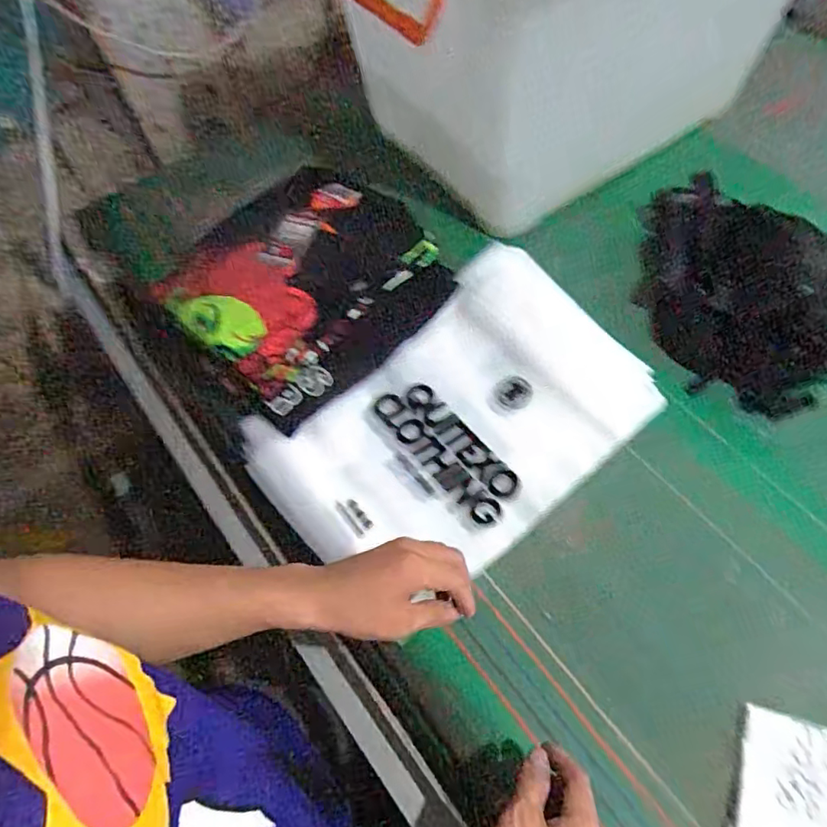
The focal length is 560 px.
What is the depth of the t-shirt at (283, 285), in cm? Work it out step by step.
Edges: (200, 367), (409, 210)
True span ≈ 31.2 cm
Apparent span = √((409 - 200)² + (367 - 210)²) = 261 px
Distance from the camera = focal length · true span / apparent span = 560 · 31.2 / 261 = 66.9 cm
